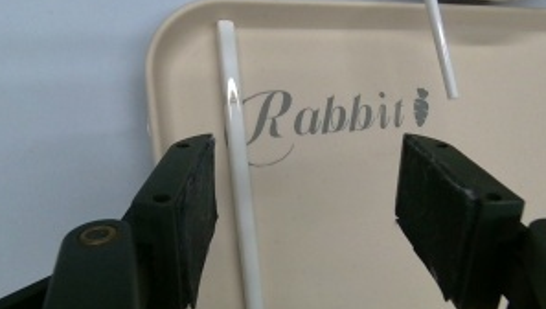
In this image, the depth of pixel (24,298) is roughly 7 cm.
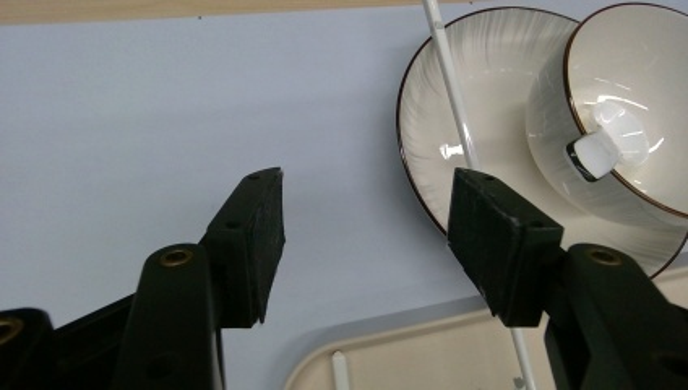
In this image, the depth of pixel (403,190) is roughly 22 cm.
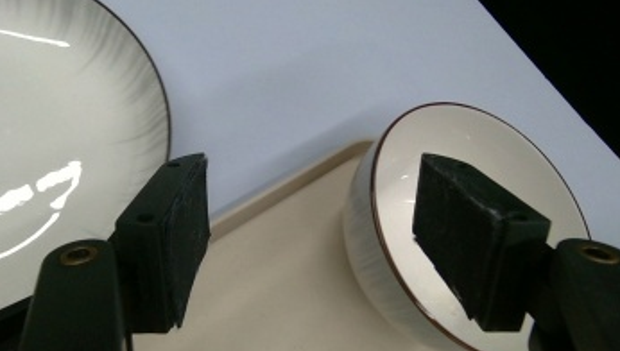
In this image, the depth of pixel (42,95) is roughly 18 cm.
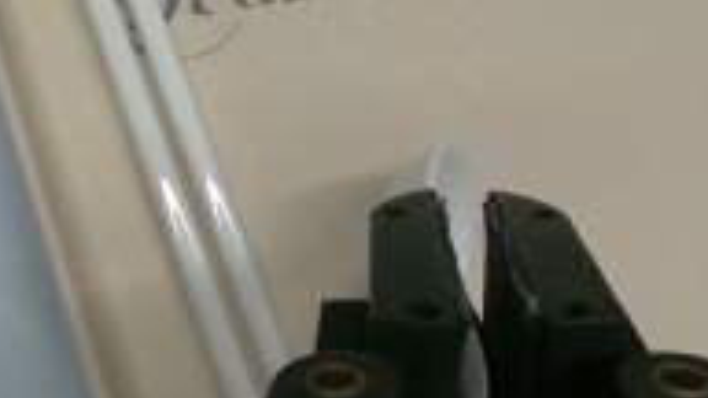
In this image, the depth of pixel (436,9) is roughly 22 cm.
